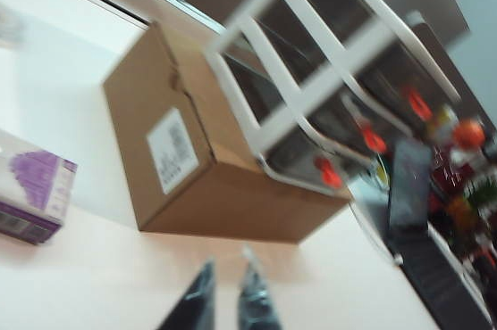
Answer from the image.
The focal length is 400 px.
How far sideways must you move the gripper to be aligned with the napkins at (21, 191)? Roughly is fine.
13 cm left, roughly.
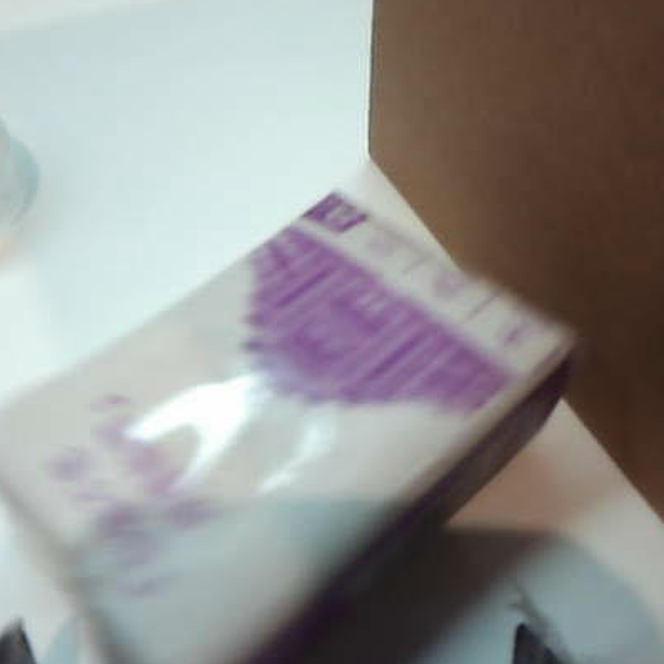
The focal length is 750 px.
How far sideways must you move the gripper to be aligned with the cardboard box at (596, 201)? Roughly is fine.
5 cm right, roughly.
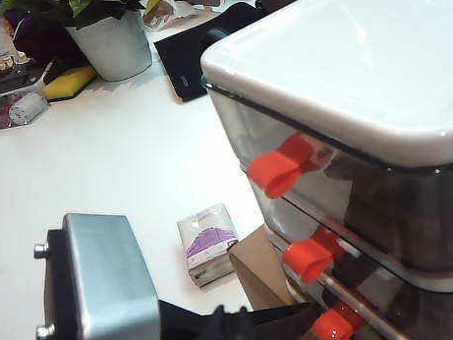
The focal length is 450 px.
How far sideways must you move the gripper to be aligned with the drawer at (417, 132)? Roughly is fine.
4 cm right, roughly.
